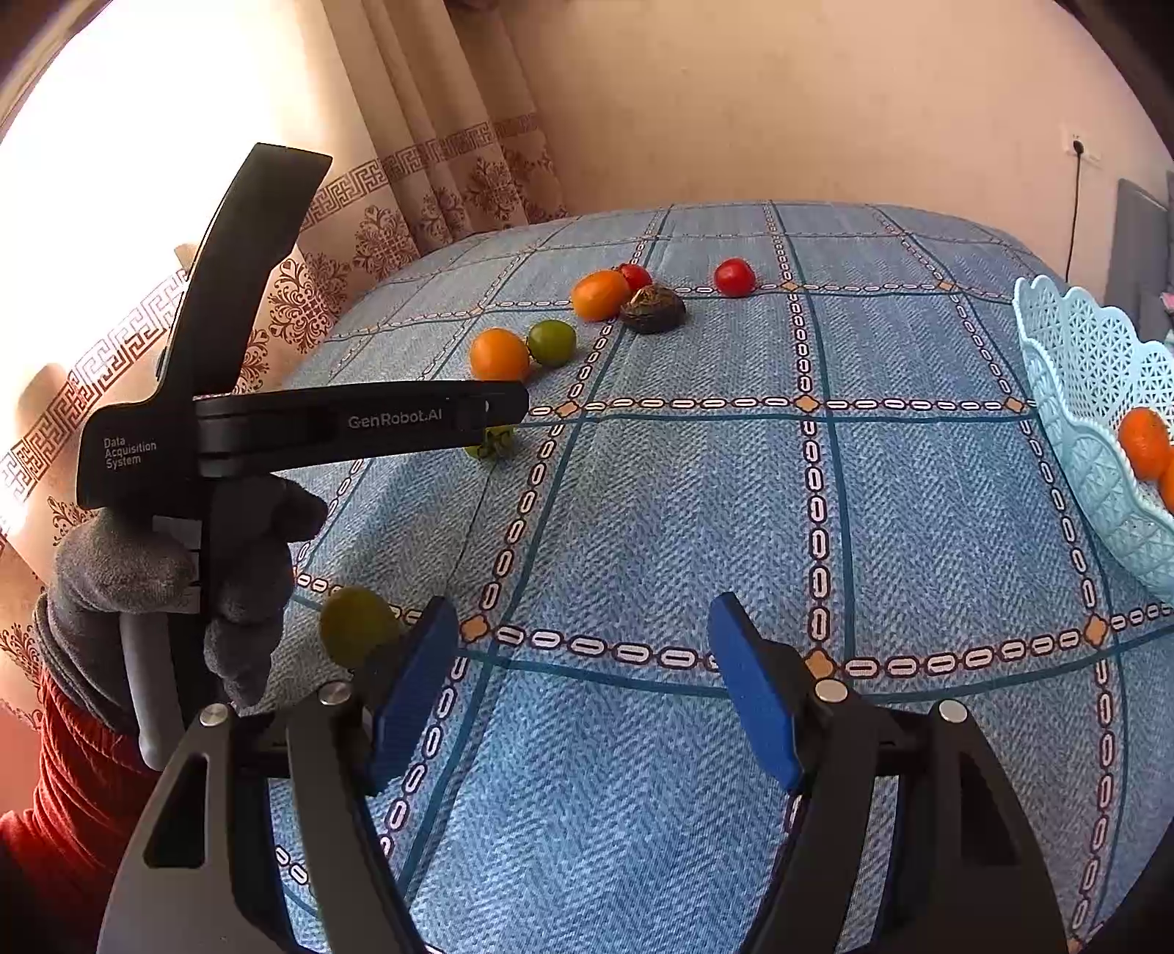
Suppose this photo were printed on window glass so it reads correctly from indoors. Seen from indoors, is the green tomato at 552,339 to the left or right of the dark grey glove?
right
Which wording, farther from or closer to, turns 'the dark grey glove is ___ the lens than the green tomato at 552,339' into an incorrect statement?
farther from
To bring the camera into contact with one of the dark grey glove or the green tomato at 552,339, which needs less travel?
the dark grey glove
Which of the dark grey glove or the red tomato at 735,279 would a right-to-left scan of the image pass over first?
the red tomato
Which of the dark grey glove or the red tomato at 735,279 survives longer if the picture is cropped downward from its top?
the dark grey glove
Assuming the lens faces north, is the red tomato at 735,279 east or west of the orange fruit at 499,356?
east
